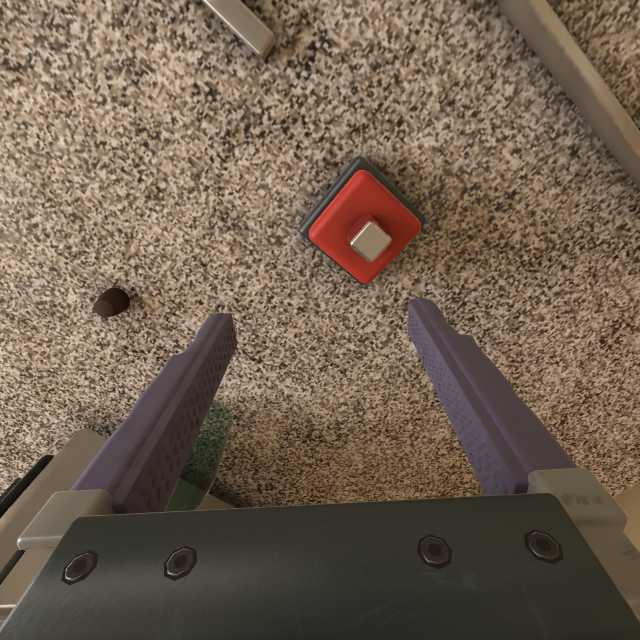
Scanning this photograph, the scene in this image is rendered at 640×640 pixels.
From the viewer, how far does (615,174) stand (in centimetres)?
34.6

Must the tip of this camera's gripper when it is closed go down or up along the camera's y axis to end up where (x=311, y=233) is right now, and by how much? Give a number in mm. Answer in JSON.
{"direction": "up", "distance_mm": 78}

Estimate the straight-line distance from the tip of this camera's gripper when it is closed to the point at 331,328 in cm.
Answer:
25.1

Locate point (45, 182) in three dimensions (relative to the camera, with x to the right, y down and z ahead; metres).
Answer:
(-0.270, -0.135, 0.353)

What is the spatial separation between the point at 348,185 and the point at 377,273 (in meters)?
0.082

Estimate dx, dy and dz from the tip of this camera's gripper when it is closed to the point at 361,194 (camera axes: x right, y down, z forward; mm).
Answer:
(35, -107, 134)

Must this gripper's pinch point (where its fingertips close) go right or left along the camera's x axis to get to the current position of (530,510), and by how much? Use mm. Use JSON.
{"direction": "right", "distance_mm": 32}

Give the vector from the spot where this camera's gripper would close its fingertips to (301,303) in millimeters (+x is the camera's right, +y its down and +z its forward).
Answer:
(-21, -20, 237)

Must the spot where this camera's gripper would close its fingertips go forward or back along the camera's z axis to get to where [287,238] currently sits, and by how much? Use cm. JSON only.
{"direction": "forward", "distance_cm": 20.6}

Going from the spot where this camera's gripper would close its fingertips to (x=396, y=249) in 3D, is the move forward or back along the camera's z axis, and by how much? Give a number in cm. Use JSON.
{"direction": "forward", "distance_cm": 15.4}

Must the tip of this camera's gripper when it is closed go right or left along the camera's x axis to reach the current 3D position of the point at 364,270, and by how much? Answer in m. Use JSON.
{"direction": "right", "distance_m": 0.041}

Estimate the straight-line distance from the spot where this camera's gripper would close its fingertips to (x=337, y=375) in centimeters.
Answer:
28.7

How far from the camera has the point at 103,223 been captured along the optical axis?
369 mm

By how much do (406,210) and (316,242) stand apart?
8.3cm

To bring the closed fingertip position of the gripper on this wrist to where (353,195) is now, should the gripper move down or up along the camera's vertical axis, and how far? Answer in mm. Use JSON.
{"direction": "up", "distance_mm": 106}

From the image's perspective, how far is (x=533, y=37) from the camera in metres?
0.293

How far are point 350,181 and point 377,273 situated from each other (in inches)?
3.33

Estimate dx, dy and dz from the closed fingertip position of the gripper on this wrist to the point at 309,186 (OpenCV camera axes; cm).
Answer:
(-1.1, -13.2, 18.4)

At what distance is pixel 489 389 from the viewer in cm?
9.9

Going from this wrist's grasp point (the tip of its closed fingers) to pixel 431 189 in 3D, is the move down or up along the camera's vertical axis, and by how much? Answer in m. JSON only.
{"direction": "up", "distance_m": 0.130}
